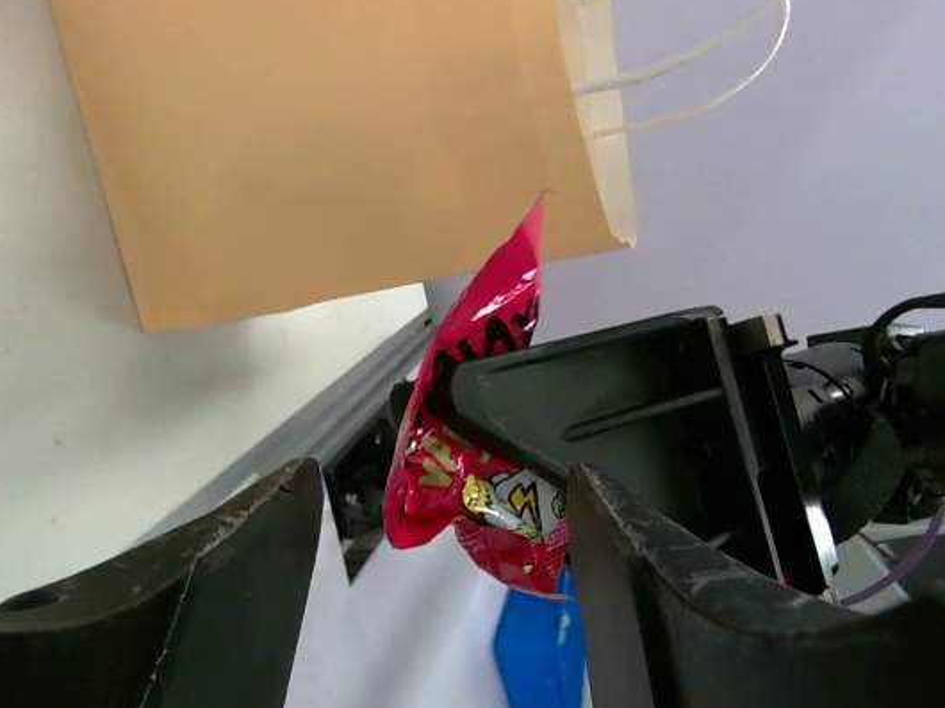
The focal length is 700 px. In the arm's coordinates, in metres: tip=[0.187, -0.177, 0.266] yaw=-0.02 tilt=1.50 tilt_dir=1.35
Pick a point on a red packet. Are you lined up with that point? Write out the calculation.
Red packet: at (446, 480)
Going straight down, the gripper lands: left of the picture
Offset right in the picture ≈ 0.025 m
Offset up in the picture ≈ 0.009 m
Picture right, in the arm's axes = (cos(yaw), sin(yaw)) = (cos(-0.02), sin(-0.02)) = (1.000, -0.020)
Picture up, in the arm's axes = (-sin(yaw), cos(yaw)) = (0.020, 1.000)
Move = offset right * picture right + offset up * picture up = 0.025 * (1.000, -0.020) + 0.009 * (0.020, 1.000) = (0.025, 0.008) m
Target = tip + move = (0.187, -0.177) + (0.025, 0.008) = (0.212, -0.169) m
Length of the move = sqrt(0.025^2 + 0.008^2) = 0.026 m
Lined up (within 0.02 m)? 0.026 >= 0.02, so no
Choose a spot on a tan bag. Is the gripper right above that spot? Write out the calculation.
Tan bag: at (314, 131)
Going straight down, the gripper lands: left of the picture
Offset right in the picture ≈ 0.059 m
Offset up in the picture ≈ 0.199 m
Picture right, in the arm's axes = (cos(yaw), sin(yaw)) = (cos(-0.02), sin(-0.02)) = (1.000, -0.020)
Picture up, in the arm's axes = (-sin(yaw), cos(yaw)) = (0.020, 1.000)
Move = offset right * picture right + offset up * picture up = 0.059 * (1.000, -0.020) + 0.199 * (0.020, 1.000) = (0.063, 0.198) m
Target = tip + move = (0.187, -0.177) + (0.063, 0.198) = (0.250, 0.021) m
Length of the move = sqrt(0.063^2 + 0.198^2) = 0.208 m
Lined up (within 0.02 m)? 0.208 >= 0.02, so no
